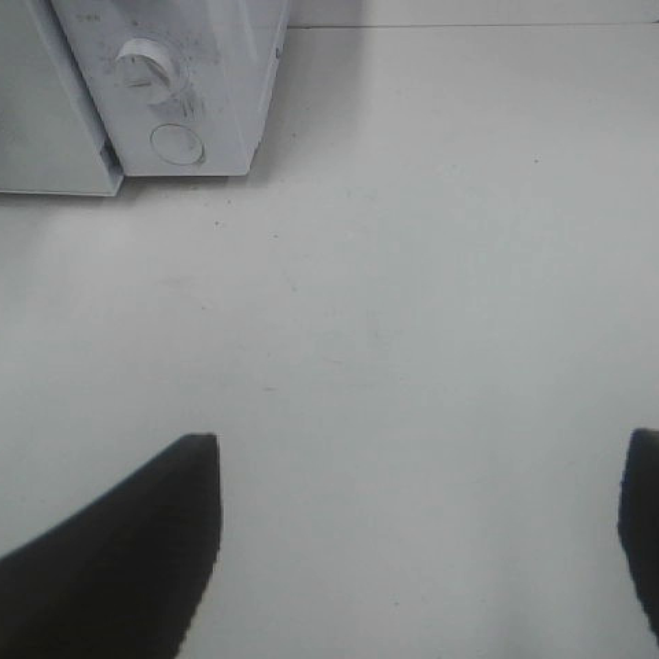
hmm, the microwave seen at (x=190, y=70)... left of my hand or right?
left
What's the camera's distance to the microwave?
45.0cm
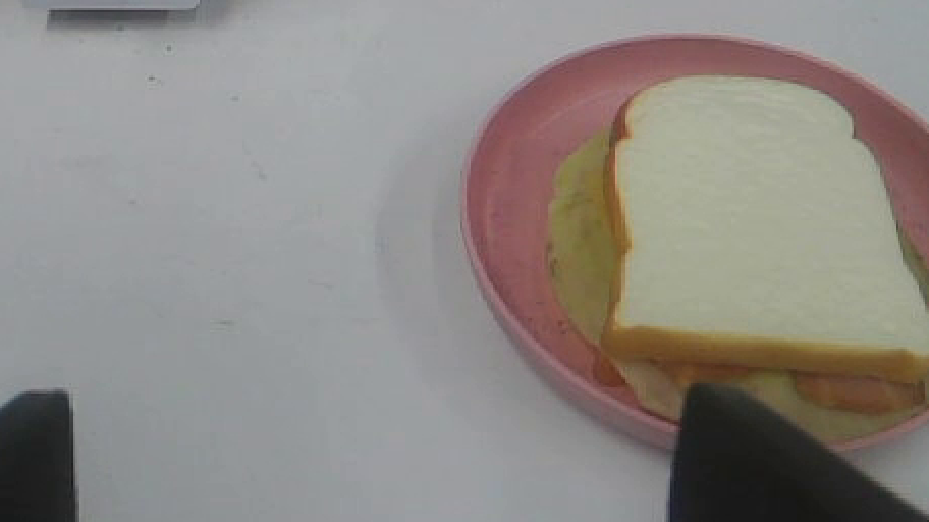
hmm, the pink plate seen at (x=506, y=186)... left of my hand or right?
right
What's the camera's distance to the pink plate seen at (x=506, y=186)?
45.3cm
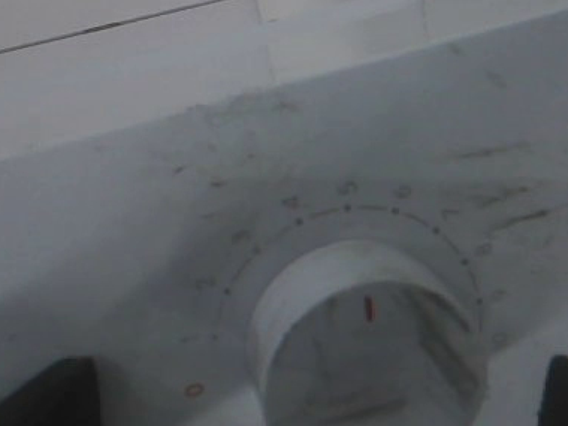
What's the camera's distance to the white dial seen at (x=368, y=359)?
11.6cm
